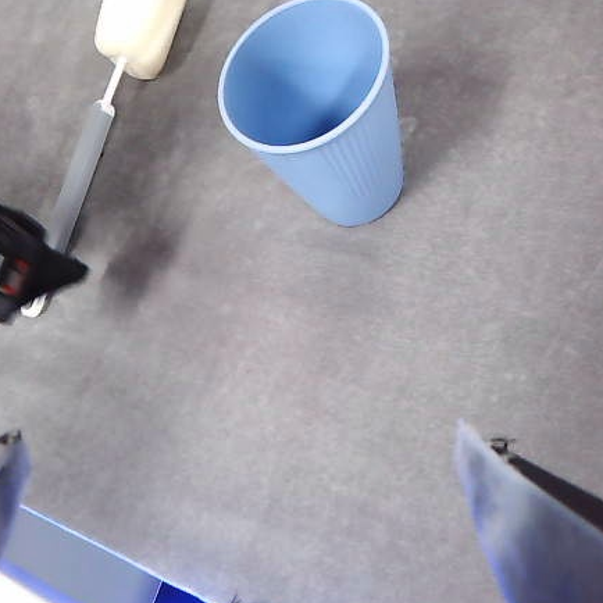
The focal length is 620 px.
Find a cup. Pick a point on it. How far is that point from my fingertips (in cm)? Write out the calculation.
Where the fingertips would meet: pixel (248, 448), depth ≈ 13.4 cm
Cup: pixel (313, 113), depth ≈ 36.0 cm
Ahead = object depth - fingertip depth = 36.0 - 13.4 = 22.6 cm
Right of the fingertips ≈ 3.7 cm
Down from the fingertips ≈ -14.9 cm
Total distance = sqrt(ahead^2 + right^2 + down^2) = sqrt(22.6^2 + 3.7^2 + (-14.9)^2) = 27.3 cm
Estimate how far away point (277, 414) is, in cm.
36.2
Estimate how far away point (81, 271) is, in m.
0.403
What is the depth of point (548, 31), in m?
0.367
